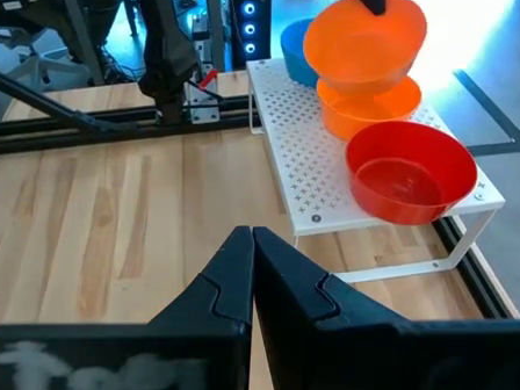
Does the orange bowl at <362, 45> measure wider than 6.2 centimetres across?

yes

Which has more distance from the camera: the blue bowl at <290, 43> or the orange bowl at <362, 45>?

blue bowl

